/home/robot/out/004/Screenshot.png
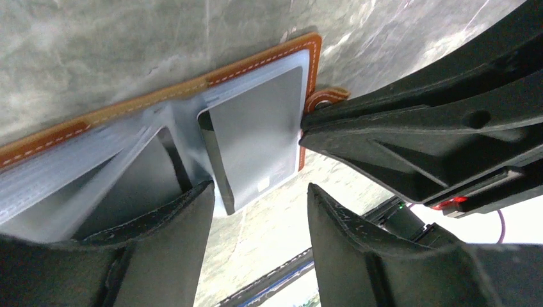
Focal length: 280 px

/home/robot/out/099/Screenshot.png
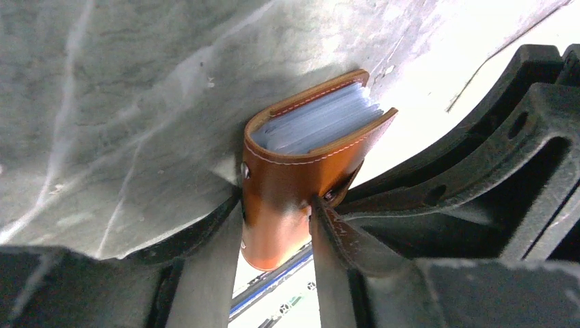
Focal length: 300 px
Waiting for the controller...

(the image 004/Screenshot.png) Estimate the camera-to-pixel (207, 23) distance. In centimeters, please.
9.6 cm or so.
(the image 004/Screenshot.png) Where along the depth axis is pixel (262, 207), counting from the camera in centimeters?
22.0 cm from the camera.
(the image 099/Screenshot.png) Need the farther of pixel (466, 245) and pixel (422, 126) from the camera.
That's pixel (422, 126).
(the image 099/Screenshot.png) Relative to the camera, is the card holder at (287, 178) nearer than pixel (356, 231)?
no
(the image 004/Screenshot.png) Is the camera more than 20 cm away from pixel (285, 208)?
yes
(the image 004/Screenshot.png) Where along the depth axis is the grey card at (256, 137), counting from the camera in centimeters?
The grey card at (256, 137) sits about 14.4 cm away.
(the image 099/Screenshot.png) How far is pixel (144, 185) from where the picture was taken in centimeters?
Roughly 9.7 cm from the viewpoint.
